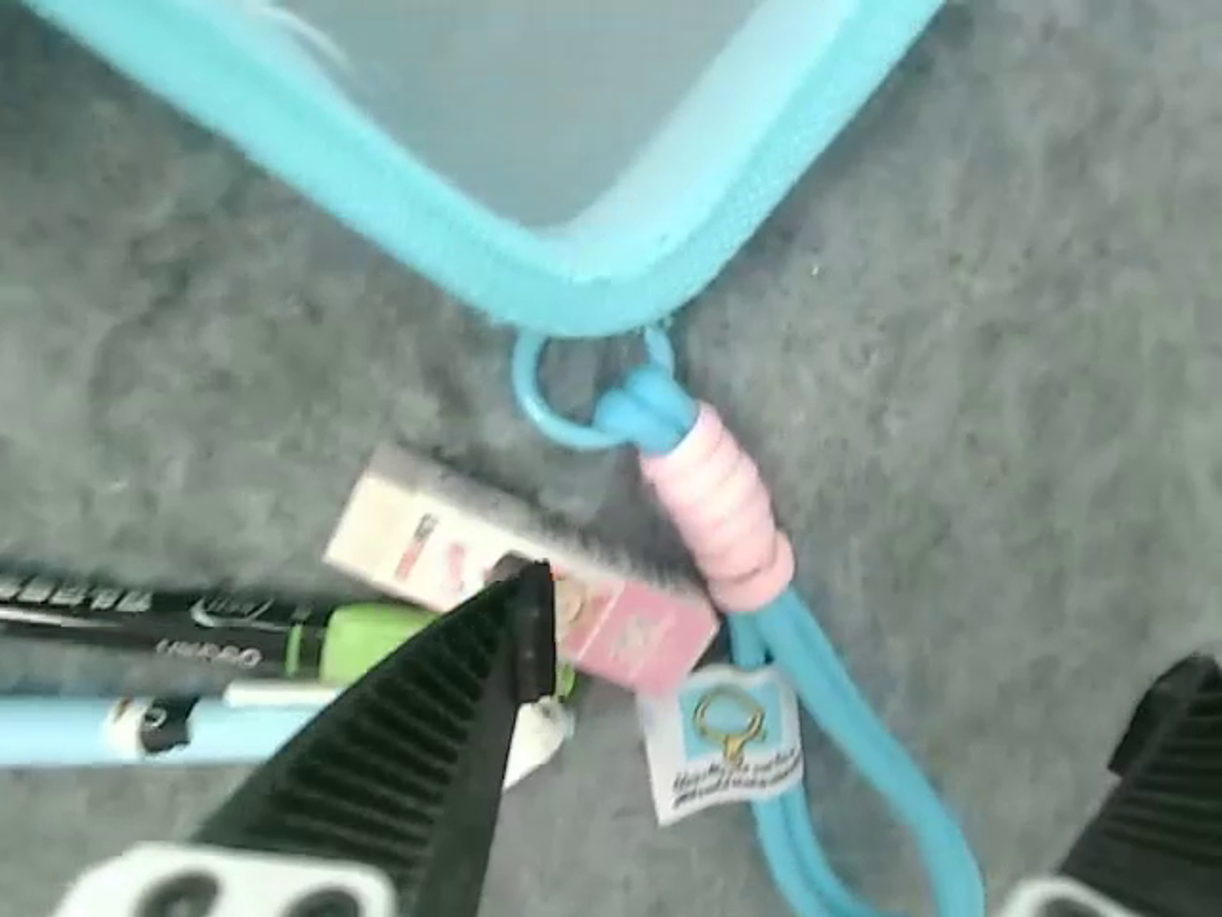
Edge to edge, the small white tag @ (x=724, y=734) spans 30 millimeters.
From where the picture was taken, the pouch corner through pink beads @ (x=716, y=497) is about 141 millimeters away.
In the real scene, the small white tag @ (x=724, y=734) and the pouch corner through pink beads @ (x=716, y=497) are separated by 54 millimeters, point to point.
